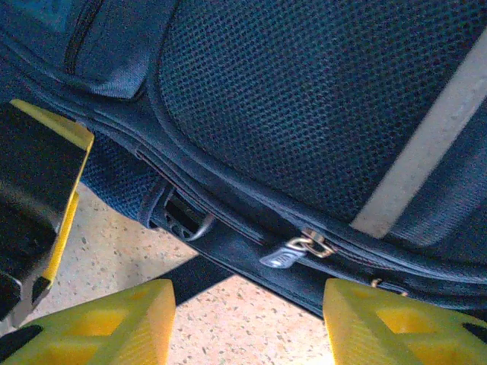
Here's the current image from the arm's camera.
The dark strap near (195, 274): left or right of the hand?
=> Left.
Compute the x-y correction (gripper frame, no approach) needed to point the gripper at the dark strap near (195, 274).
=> Left 3.7 cm, down 7.9 cm.
